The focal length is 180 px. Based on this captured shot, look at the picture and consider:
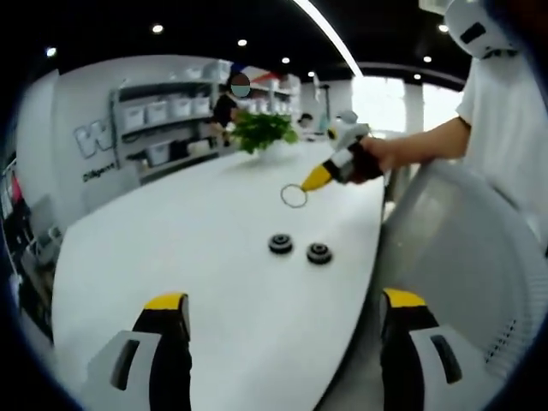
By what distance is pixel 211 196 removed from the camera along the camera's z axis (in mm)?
592

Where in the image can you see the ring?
(294, 197)

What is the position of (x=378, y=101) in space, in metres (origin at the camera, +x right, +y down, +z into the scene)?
(2.779, -3.063, 3.901)

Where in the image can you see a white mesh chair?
(467, 257)

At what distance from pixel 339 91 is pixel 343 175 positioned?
5.647 m

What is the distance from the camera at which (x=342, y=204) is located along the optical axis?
1.559 ft

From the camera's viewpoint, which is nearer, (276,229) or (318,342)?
(318,342)

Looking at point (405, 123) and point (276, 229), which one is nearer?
point (276, 229)

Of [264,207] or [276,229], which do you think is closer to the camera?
[276,229]

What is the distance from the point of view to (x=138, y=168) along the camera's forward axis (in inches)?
64.64

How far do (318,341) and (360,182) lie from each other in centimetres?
29.0

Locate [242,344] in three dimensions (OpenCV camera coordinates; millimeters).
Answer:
(-43, 156, 167)

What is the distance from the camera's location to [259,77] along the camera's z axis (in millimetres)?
3338

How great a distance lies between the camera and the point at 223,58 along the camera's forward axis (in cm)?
246.3

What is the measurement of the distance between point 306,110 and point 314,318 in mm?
5759

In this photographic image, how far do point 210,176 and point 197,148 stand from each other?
74.41 inches

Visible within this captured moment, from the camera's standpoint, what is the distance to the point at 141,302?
0.205 meters

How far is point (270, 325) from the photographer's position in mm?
192

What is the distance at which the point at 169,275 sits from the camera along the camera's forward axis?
26.8cm
